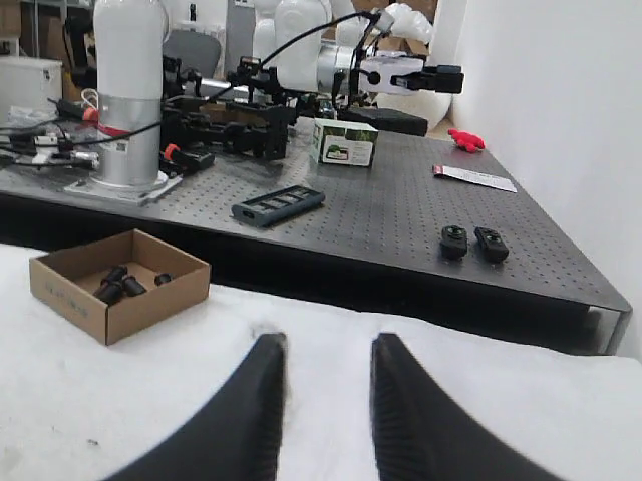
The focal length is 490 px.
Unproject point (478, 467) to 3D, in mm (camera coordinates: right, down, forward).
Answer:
(19, 32, 63)

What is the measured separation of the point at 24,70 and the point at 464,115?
2.759 m

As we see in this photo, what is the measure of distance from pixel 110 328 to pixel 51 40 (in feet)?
13.545

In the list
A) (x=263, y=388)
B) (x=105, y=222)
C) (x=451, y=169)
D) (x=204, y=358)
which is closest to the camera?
(x=263, y=388)

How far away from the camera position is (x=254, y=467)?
0.085 m

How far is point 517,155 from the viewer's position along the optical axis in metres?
1.286

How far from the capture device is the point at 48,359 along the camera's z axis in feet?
1.657

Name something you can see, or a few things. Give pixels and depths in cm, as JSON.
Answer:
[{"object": "green box", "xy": [343, 140], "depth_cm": 116.9}]

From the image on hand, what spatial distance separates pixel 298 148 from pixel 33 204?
2.117ft

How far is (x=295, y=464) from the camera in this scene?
428 millimetres

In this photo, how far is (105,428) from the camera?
435 mm

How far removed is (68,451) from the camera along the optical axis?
0.407 metres

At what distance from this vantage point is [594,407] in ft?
1.809

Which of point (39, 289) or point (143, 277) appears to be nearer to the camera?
point (39, 289)

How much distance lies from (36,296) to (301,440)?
376 millimetres

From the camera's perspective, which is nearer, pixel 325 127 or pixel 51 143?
pixel 51 143

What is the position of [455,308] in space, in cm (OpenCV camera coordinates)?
(18.9, 13.1, 71.7)

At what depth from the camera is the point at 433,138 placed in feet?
5.680
